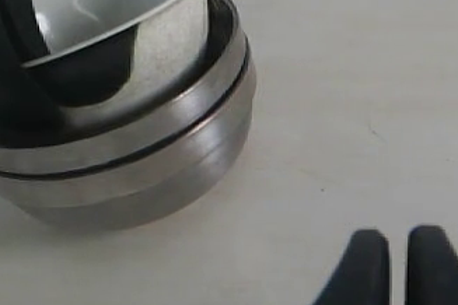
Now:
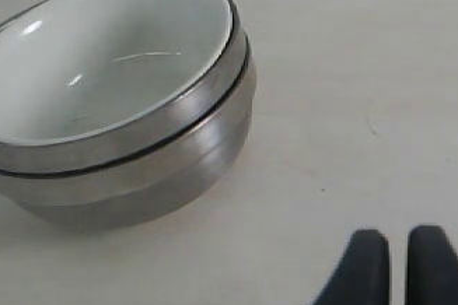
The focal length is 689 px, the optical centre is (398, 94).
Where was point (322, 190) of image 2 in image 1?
[322, 191]
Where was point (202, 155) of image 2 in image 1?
[202, 156]
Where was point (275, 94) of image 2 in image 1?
[274, 94]
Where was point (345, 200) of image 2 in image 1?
[345, 200]
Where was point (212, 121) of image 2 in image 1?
[212, 121]
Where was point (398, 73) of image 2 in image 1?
[397, 73]
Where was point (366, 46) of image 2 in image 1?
[365, 46]
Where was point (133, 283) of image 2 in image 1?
[133, 283]
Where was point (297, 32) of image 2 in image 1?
[296, 32]
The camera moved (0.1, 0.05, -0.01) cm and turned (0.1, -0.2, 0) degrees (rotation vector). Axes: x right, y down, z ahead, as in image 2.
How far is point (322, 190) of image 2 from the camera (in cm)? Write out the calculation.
Match in image 1: (322, 191)
Lens distortion: small
With the camera's turn undone = (322, 191) rotated by (-0.1, 0.2, 0) degrees = (324, 192)
Parallax in x = 324 - 322 = 2 px, too small to triangulate
Depth by eye ≈ 35.8 cm
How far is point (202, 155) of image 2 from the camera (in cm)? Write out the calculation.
Match in image 1: (202, 156)
Lens distortion: small
With the camera's turn undone = (202, 156) rotated by (-0.1, 0.2, 0) degrees = (205, 157)
Parallax in x = 205 - 202 = 3 px, too small to triangulate
Depth by eye ≈ 32.3 cm
